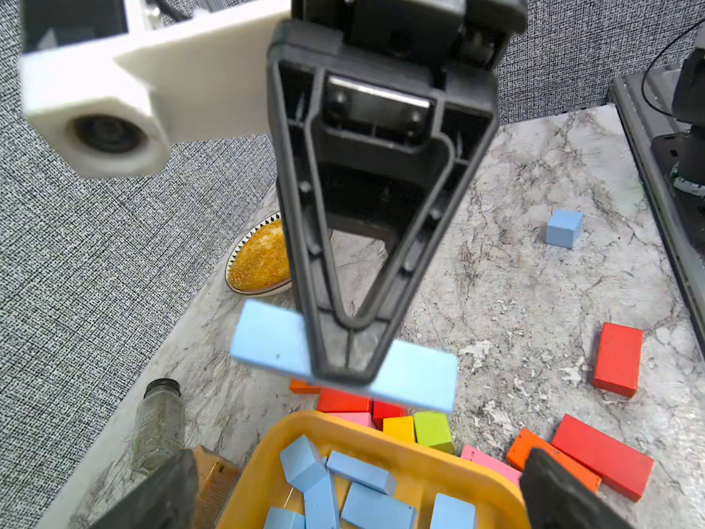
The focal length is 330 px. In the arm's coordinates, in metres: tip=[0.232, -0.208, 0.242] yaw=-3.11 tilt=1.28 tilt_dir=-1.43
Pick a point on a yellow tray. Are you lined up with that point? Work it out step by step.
Yellow tray: at (458, 466)
Where the gripper would land if lowered straight down: below the picture
Offset right in the picture: about 0.019 m
Offset up in the picture: about 0.047 m
Picture right, in the arm's axes = (cos(yaw), sin(yaw)) = (cos(-3.11), sin(-3.11)) = (-1.000, -0.032)
Picture up, in the arm's axes = (-sin(yaw), cos(yaw)) = (0.032, -1.000)
Move = offset right * picture right + offset up * picture up = 0.019 * (-1.000, -0.032) + 0.047 * (0.032, -1.000) = (-0.017, -0.048) m
New position = tip + move = (0.232, -0.208) + (-0.017, -0.048) = (0.215, -0.256) m
Distance to move = sqrt((-0.017)^2 + (-0.048)^2) = 0.051 m
Lined up (within 0.02 m)? 0.051 >= 0.02, so no
